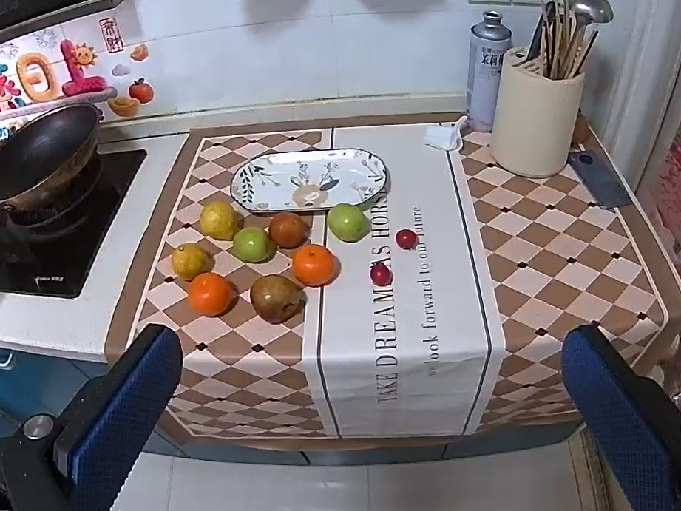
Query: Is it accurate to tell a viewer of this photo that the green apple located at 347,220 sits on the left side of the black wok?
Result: no
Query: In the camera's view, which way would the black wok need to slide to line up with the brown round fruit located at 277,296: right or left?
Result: right
